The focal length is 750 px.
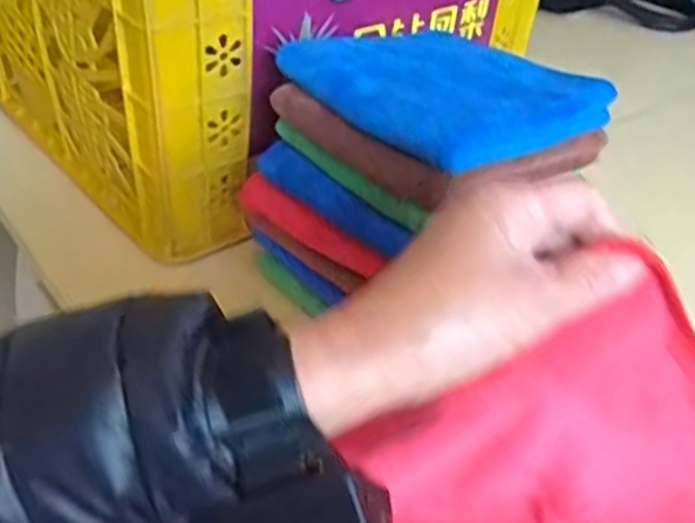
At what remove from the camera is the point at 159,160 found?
59.4 centimetres

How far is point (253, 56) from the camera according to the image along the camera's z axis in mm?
578

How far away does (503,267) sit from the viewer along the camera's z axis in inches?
10.44

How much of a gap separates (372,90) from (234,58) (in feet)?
0.450

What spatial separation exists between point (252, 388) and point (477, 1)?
1.897ft

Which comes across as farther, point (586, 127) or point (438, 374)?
point (586, 127)

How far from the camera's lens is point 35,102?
868mm

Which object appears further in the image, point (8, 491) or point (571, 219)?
point (571, 219)

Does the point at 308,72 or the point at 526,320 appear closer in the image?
the point at 526,320

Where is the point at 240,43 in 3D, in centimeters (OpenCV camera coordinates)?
(-8.0, -16.2, 56.2)

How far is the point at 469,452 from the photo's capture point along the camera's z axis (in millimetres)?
351

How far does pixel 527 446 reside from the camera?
0.344 meters

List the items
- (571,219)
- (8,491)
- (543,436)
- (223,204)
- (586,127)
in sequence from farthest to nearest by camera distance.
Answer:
(223,204) > (586,127) > (543,436) > (571,219) > (8,491)

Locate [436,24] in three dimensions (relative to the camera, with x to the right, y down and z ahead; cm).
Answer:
(8.3, -22.1, 70.2)

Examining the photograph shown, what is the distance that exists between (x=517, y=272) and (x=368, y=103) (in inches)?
9.14

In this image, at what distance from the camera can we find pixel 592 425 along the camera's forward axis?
0.342m

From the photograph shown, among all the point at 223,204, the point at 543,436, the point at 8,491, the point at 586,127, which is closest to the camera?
the point at 8,491

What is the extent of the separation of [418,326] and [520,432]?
0.102 metres

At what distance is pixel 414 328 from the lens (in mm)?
262

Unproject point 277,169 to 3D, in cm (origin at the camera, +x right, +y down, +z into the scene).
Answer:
(-5.0, -6.6, 53.8)

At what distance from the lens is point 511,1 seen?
0.773 m

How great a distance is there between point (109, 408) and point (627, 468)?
26.2cm

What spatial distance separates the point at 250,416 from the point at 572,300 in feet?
0.402
